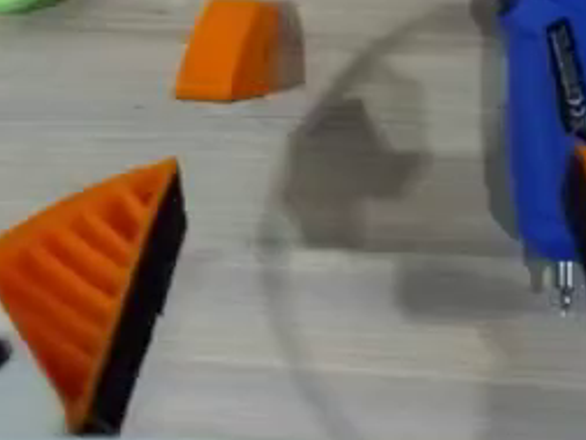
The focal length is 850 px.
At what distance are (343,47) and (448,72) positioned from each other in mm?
47

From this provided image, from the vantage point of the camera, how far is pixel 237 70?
299mm

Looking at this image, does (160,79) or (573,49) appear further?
(160,79)

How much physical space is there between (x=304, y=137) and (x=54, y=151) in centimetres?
11.5

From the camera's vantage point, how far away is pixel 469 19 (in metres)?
0.356

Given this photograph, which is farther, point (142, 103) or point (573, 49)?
point (142, 103)

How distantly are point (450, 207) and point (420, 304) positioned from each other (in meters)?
0.046

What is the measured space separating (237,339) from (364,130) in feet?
0.368

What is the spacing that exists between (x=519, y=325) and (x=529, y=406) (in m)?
0.037

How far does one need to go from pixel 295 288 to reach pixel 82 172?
0.111 meters

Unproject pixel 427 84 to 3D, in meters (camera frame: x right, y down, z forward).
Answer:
(0.059, -0.059, 0.364)

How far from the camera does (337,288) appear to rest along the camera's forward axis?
386 millimetres

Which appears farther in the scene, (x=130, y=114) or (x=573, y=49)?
(x=130, y=114)

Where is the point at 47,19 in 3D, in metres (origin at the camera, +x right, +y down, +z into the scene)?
(-0.111, -0.091, 0.384)

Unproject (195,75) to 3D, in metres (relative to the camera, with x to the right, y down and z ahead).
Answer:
(-0.033, -0.050, 0.293)

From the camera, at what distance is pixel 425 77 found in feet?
1.193

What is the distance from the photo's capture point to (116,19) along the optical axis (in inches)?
14.93

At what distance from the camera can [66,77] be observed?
0.387 meters

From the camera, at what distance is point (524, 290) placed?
0.374m

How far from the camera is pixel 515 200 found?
13.25 inches

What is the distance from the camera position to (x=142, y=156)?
388 millimetres
